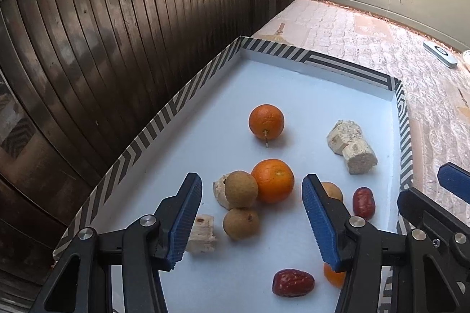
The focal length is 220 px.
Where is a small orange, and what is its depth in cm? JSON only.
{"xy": [272, 174], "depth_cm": 15.6}
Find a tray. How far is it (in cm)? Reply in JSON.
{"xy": [224, 309], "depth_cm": 11.3}
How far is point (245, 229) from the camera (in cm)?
13.7
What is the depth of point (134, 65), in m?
0.289
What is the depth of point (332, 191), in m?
0.150
